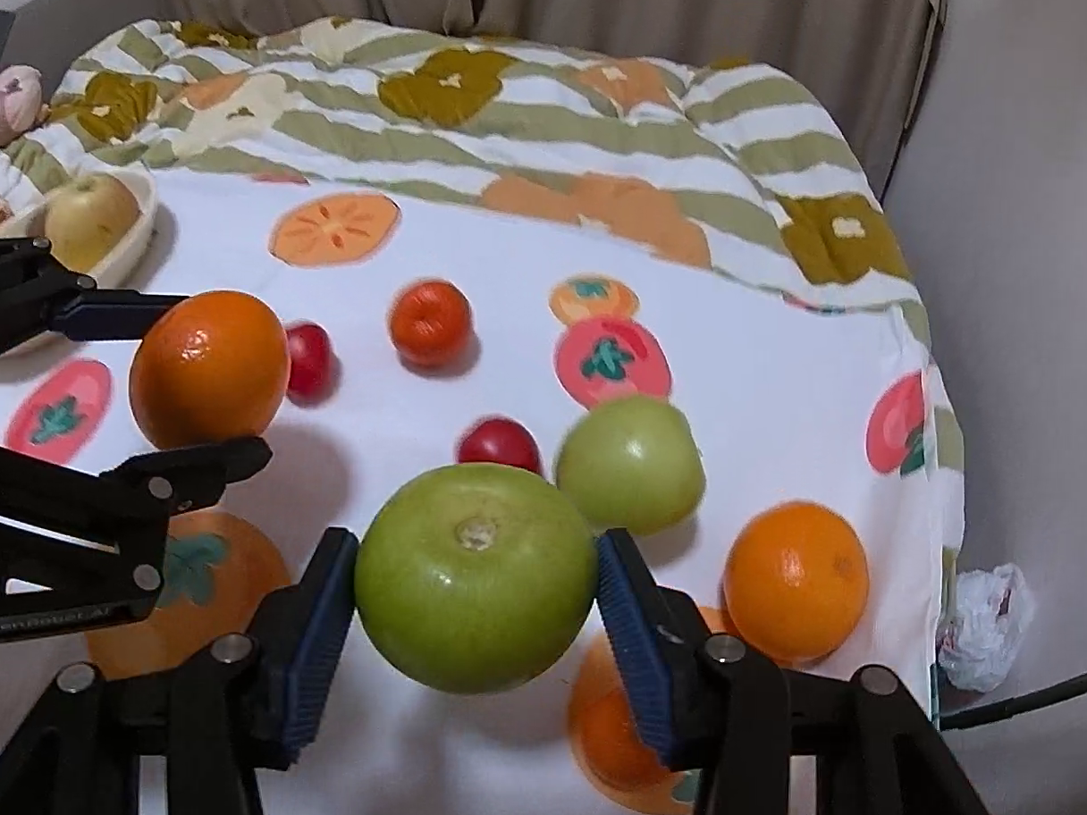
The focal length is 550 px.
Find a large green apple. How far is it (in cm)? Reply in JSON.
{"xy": [476, 577], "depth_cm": 9.7}
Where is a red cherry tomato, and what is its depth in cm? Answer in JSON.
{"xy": [500, 443], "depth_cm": 20.4}
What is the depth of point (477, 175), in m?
0.68
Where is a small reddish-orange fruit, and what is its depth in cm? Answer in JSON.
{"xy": [430, 323], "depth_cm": 24.0}
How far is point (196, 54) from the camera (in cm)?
106.0
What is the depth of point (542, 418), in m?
0.24
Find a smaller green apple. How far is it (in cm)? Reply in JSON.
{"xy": [629, 465], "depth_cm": 17.6}
